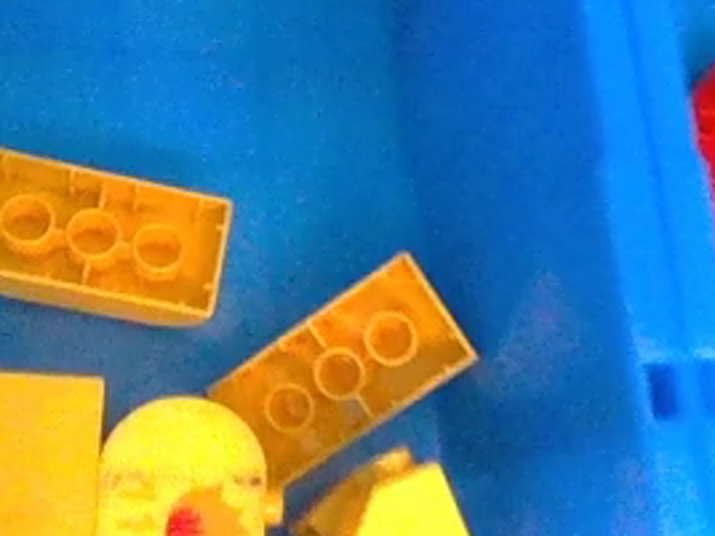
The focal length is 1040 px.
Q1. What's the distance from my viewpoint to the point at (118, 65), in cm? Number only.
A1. 29.2

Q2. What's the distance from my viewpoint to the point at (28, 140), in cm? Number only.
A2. 28.2

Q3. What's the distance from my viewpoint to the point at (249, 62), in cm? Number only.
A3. 30.3

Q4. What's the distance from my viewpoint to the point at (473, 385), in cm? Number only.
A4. 26.0

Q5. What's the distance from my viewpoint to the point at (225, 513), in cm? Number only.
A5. 23.7

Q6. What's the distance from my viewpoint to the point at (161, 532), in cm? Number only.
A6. 23.2

